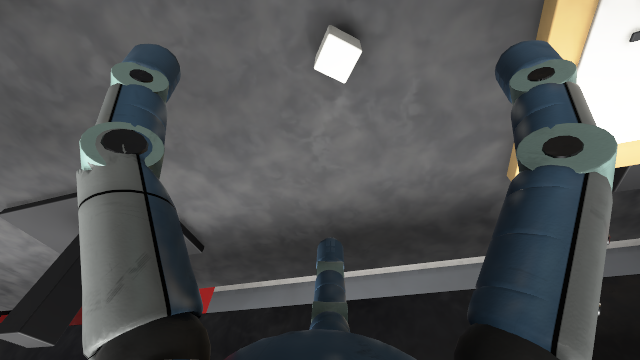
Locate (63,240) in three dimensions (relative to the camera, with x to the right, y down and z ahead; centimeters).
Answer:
(-46.7, 11.0, 48.7)

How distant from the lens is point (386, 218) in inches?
17.30

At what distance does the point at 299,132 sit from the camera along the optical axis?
0.337m

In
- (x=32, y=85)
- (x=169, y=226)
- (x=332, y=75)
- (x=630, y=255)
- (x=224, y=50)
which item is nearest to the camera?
(x=169, y=226)

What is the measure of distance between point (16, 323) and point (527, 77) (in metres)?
0.558

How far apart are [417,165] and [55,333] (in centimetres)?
53.9

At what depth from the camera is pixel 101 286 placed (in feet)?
0.160

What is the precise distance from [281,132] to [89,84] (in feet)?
0.728

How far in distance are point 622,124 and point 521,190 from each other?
1.185 ft

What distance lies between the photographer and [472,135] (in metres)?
0.330

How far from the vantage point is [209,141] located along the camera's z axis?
1.151ft

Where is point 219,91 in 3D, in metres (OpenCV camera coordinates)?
(-0.114, -0.101, 0.304)

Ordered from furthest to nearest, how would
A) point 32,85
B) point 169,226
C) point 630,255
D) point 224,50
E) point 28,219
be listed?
point 630,255, point 28,219, point 32,85, point 224,50, point 169,226

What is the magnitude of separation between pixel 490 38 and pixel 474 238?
1.092 ft

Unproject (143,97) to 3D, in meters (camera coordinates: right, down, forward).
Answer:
(-0.054, -0.025, 0.082)

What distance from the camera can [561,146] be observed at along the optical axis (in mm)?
63

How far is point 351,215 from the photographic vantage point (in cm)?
43.8

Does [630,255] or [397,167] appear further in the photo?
[630,255]

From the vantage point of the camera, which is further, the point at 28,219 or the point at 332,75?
the point at 28,219

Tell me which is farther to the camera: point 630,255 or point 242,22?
point 630,255

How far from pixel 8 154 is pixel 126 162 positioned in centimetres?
50.6

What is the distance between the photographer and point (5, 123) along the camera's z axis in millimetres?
344

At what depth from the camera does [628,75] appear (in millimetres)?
252
